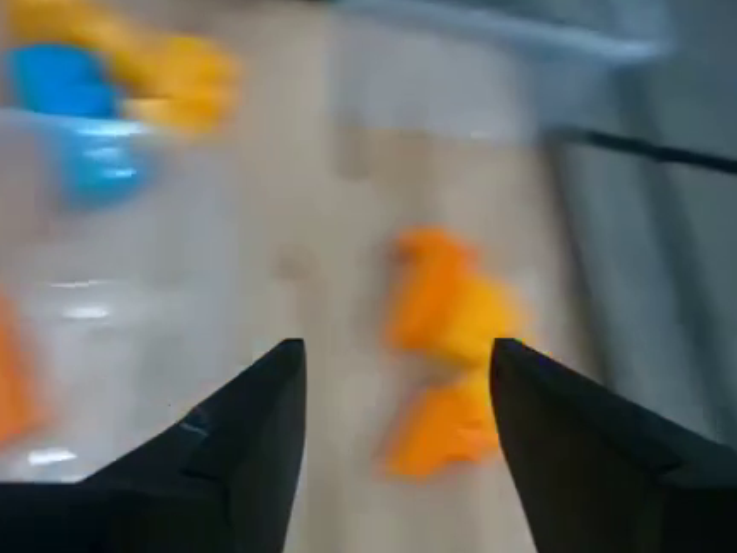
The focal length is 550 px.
1. Let me check the distance from the point at (415, 46) to the point at (533, 226).
Options: 90.8 cm | 8.8 cm | 19.2 cm | 41.7 cm
19.2 cm
2. Let me know the depth of the point at (415, 46).
Options: 48.4 cm | 77.6 cm | 30.1 cm
48.4 cm
3. What's the range from the camera to the point at (533, 226)?
Options: 212.5 cm | 25.1 cm | 51.2 cm | 104.3 cm
51.2 cm
4. How far away from the viewer does the point at (145, 437) sit?
Options: 117.9 cm | 34.7 cm | 78.4 cm | 52.2 cm
34.7 cm
5. I'd like the distance from the camera to the point at (604, 506).
Options: 6.9 cm | 10.8 cm
6.9 cm
6. What distance separates the point at (50, 166) from the point at (604, 506)?
Options: 43.2 cm | 21.3 cm
43.2 cm
7. I need to know if the point at (50, 166) is closer than 50 cm to the camera.
Options: Yes | No
Yes
8. Could you work out the distance between the point at (208, 304) and the point at (123, 391)?
Options: 5.3 cm | 8.0 cm
8.0 cm
